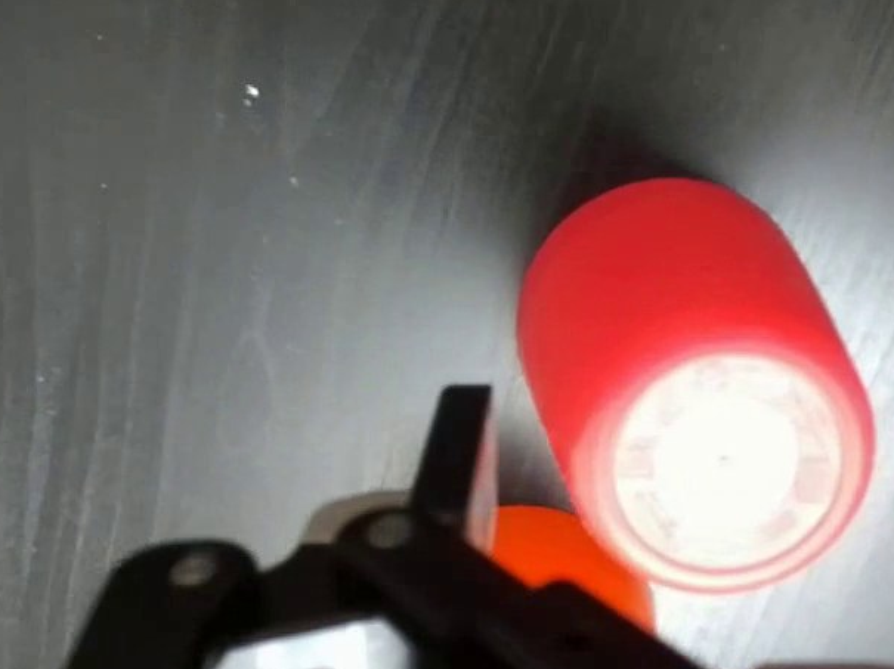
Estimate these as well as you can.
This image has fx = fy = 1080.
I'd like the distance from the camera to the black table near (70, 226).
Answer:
approx. 25.8 centimeters
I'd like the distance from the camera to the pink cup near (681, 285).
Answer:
approx. 20.3 centimeters
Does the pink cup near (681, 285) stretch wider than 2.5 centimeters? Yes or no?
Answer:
yes
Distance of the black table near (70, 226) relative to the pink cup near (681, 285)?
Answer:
approx. 15.2 centimeters
